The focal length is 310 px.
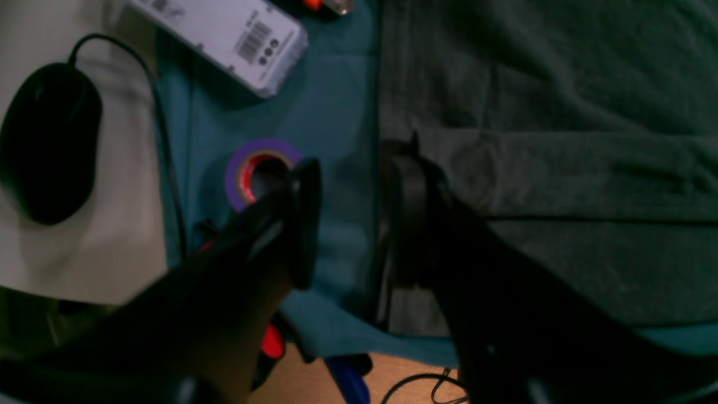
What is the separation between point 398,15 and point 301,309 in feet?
0.614

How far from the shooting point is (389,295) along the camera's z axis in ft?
0.628

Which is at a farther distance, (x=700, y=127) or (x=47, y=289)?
(x=47, y=289)

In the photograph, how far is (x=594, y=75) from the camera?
176 millimetres

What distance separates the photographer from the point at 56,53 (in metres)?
0.220

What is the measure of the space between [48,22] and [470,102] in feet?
0.981

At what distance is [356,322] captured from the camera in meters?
0.181

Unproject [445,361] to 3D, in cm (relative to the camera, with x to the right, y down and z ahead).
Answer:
(5.2, 9.6, 18.1)

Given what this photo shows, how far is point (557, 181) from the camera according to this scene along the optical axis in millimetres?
180

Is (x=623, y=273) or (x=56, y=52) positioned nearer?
(x=623, y=273)

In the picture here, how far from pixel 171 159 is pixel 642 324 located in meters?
0.312

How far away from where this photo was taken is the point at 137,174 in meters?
0.214

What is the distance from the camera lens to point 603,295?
177 mm

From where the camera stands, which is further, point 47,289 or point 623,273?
point 47,289

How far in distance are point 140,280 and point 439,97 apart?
0.774 feet

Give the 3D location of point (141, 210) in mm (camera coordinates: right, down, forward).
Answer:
(-150, 6, 214)

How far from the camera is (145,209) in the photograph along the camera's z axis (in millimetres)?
214

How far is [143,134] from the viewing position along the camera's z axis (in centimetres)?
21.3

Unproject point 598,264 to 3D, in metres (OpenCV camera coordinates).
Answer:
(0.142, 0.037, 0.177)

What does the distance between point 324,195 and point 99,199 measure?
162 millimetres

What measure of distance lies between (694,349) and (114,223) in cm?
37.7
